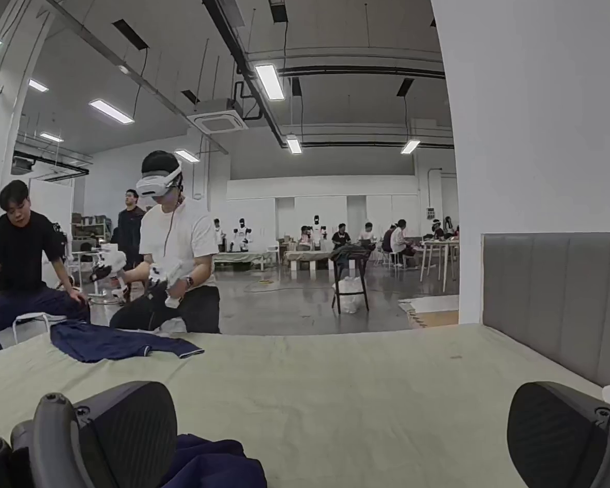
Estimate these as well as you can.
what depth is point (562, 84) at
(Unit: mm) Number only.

592

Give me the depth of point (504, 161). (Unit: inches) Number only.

40.4

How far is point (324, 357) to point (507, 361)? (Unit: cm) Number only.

56.4

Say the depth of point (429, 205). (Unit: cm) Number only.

822.1

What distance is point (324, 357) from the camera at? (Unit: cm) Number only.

87.5

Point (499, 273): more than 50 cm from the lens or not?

Yes.

